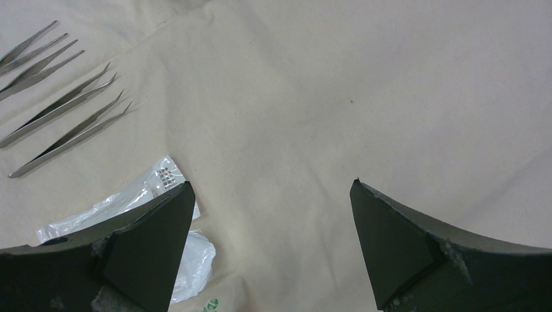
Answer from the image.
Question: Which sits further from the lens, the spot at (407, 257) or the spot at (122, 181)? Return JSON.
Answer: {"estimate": "spot at (122, 181)"}

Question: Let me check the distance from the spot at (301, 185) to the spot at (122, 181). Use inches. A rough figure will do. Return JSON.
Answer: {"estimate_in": 6}

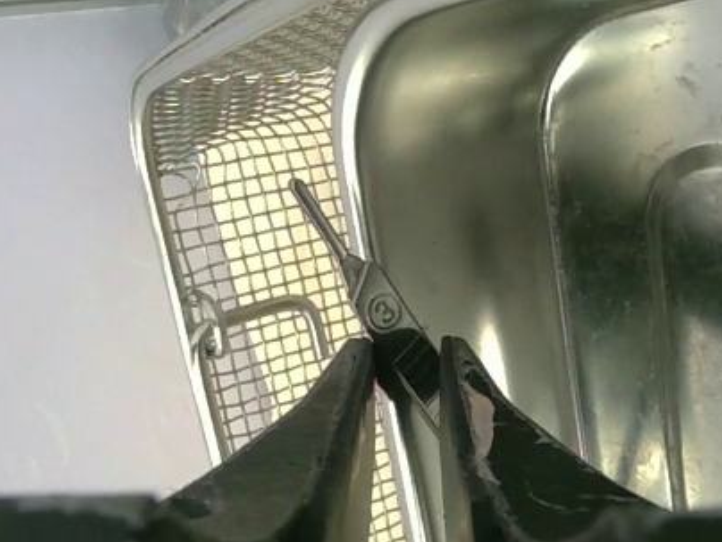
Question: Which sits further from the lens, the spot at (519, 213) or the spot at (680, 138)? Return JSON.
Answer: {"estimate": "spot at (519, 213)"}

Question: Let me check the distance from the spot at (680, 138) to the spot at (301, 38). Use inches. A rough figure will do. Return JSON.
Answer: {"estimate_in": 3}

